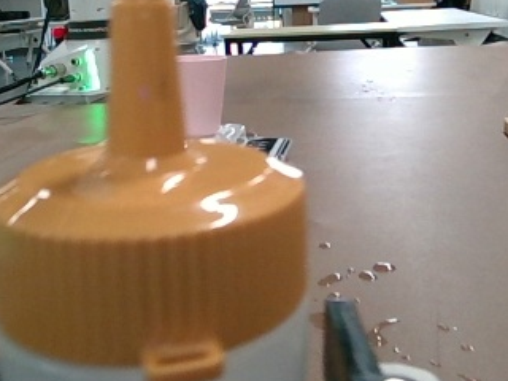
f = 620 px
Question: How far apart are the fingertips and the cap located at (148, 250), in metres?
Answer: 0.099

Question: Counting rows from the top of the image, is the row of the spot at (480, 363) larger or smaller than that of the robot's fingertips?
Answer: larger

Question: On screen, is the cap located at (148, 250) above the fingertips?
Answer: yes

